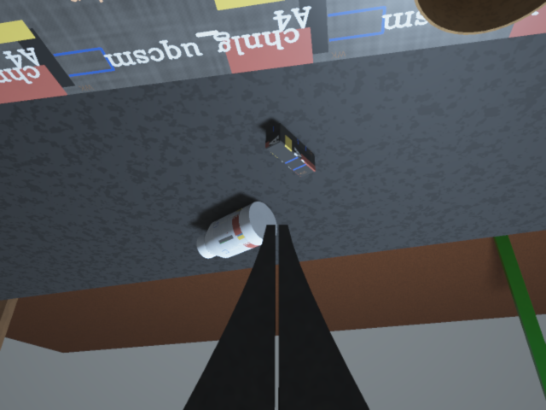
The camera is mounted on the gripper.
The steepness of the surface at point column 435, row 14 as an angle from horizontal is 90 degrees.
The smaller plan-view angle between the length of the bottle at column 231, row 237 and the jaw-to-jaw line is 41 degrees.
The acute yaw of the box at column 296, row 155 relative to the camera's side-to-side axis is 52 degrees.
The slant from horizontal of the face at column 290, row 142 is 89 degrees.
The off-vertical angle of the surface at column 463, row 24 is 0 degrees.
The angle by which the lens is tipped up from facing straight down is 58 degrees.
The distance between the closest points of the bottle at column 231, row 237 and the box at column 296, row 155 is 7.9 centimetres.
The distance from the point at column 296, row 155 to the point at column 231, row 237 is 13.5 centimetres.
